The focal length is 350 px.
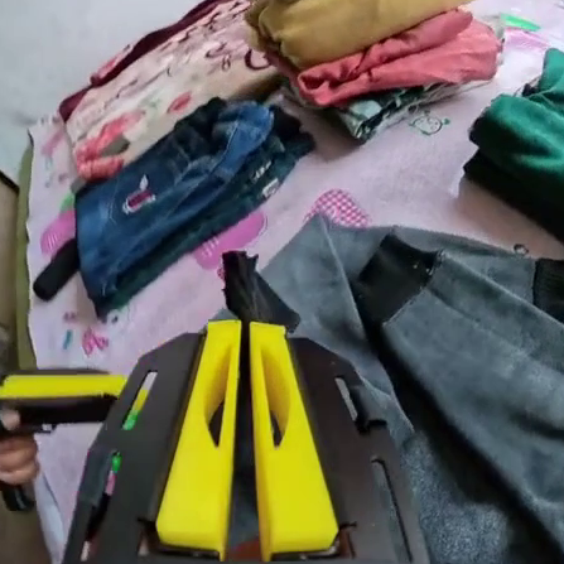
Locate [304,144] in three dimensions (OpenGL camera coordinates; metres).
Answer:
(0.044, 0.244, -0.610)

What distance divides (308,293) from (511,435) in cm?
26.2

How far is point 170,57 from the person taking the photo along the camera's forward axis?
1.143 metres

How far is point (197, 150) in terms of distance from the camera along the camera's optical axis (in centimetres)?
59.5

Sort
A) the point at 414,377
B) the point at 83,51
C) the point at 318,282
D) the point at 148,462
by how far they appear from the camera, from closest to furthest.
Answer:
the point at 148,462
the point at 414,377
the point at 318,282
the point at 83,51

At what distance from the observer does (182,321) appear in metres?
0.509

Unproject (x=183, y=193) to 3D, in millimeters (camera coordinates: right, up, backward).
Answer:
(-148, 137, -521)

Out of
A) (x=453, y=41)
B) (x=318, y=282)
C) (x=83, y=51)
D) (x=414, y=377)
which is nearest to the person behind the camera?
(x=414, y=377)

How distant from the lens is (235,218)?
0.577 metres

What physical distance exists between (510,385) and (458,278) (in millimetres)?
129

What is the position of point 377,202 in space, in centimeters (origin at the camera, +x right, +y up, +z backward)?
(14.1, 11.7, -50.8)

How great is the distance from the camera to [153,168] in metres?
0.653

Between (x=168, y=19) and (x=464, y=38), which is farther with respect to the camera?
(x=168, y=19)

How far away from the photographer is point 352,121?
53.9 centimetres

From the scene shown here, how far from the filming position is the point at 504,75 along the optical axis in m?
0.579

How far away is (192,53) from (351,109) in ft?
2.716

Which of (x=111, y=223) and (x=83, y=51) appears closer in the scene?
(x=111, y=223)

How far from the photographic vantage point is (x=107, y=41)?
135.3 centimetres

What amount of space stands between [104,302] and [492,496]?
1.963 feet

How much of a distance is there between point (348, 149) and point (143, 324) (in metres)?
0.453

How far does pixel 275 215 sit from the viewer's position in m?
0.562

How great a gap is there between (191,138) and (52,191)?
65.0cm
